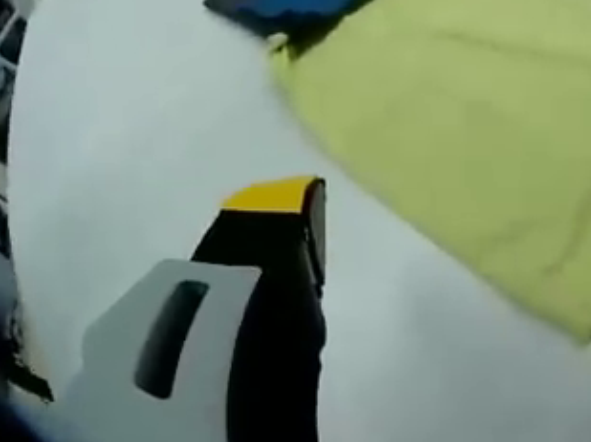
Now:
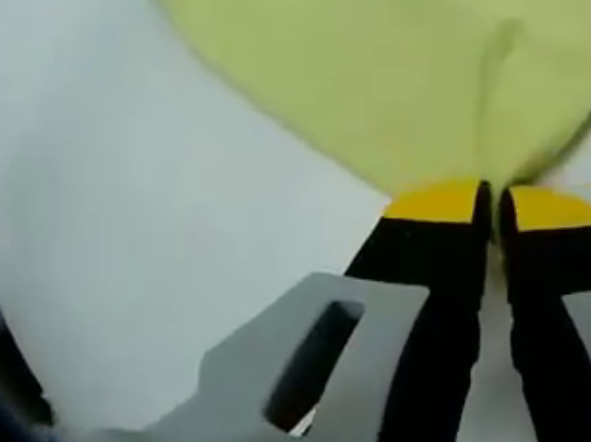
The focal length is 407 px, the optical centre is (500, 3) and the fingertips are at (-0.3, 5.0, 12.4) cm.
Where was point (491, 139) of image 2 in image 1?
[586, 264]
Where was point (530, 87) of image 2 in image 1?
out of view
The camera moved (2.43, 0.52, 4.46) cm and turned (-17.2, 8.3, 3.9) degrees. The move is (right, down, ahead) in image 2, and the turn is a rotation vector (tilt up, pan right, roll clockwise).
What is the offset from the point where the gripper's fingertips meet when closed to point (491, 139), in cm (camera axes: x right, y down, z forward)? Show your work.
Same point in image 1: (586, 264)
Lens distortion: too large to triangulate
Depth ≈ 13.2 cm
Right of the camera ≈ -0.3 cm
Down from the camera ≈ 4.6 cm
From the fingertips = (right, down, depth) − fingertips = (-0.3, 4.6, 13.2) − (-0.3, 5.0, 12.4) = (0.0, -0.4, 0.8) cm
Is that point where the fingertips would close? maybe
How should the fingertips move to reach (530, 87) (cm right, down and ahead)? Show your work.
Same point in image 1: out of view, so can't triangulate
Depth ≈ 14.2 cm
Right of the camera = (x − centre x) × depth ÷ focal length = (530 − 500) × 14.2 ÷ 407 = 1.0 cm
Down from the camera = (y − centre y) × depth ÷ focal length = (87 − 3) × 14.2 ÷ 407 = 2.9 cm
From the fingertips = (right, down, depth) − fingertips = (1.0, 2.9, 14.2) − (-0.3, 5.0, 12.4) = (1.3, -2.1, 1.8) cm
Is that point where the fingertips would close? no
